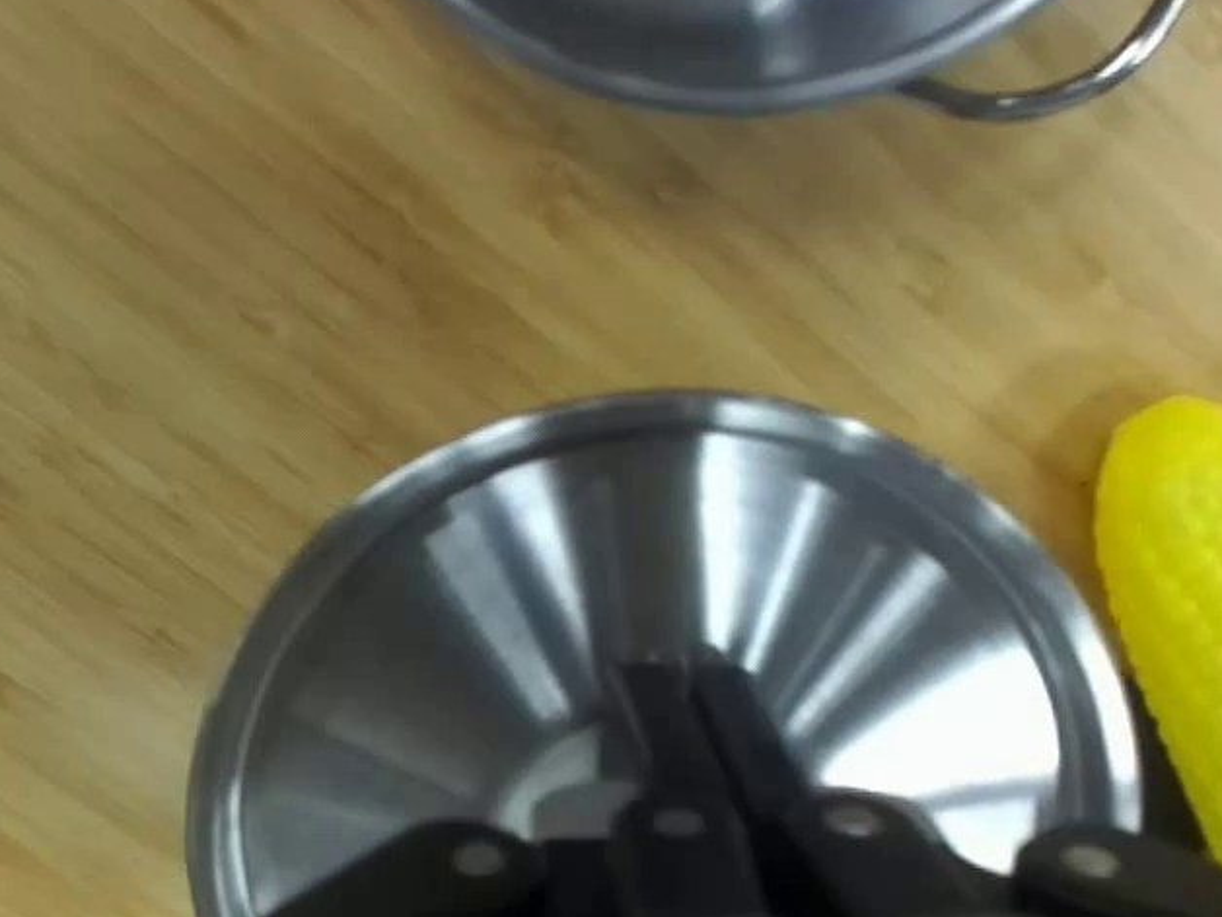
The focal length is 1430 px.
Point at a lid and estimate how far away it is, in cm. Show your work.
Pixel: (664, 520)
Opposite edges: (225, 683), (1084, 609)
Apparent size = sqrt((1084 - 225)^2 + (683 - 609)^2) = 862 px
Real size: about 10.6 cm
Distance = focal length * real size / apparent size = 1430 * 10.6 / 862 = 17.6 cm
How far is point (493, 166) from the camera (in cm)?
24.6
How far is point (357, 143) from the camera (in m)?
0.25
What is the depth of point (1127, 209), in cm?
24.0
